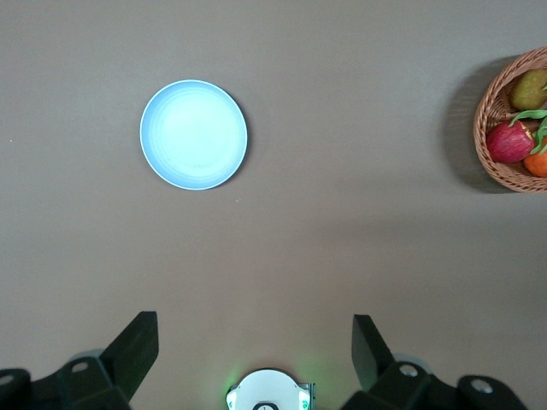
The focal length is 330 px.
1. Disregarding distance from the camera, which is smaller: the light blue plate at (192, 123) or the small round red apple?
the small round red apple
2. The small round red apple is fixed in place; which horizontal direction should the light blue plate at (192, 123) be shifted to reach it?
right
